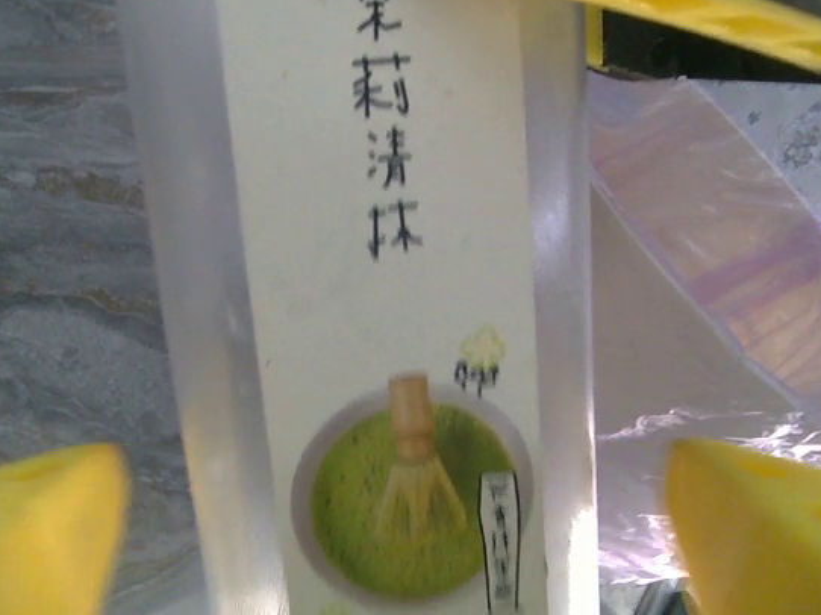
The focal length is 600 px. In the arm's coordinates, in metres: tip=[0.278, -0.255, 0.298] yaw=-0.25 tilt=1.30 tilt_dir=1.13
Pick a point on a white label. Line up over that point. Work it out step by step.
White label: at (371, 55)
Going straight down, the gripper lands: below the picture
Error right in the picture ~ -0.037 m
Error up in the picture ~ 0.014 m
Picture right, in the arm's axes = (cos(yaw), sin(yaw)) = (cos(-0.25), sin(-0.25)) = (0.969, -0.247)
Picture up, in the arm's axes = (-sin(yaw), cos(yaw)) = (0.247, 0.969)
Move = error right * picture right + error up * picture up = -0.037 * (0.969, -0.247) + 0.014 * (0.247, 0.969) = (-0.032, 0.023) m
Goal = tip + move = (0.278, -0.255) + (-0.032, 0.023) = (0.246, -0.232) m
Length of the move = sqrt((-0.032)**2 + 0.023**2) = 0.039 m
Lined up before the move (within 0.02 m)? 0.039 >= 0.02, so no
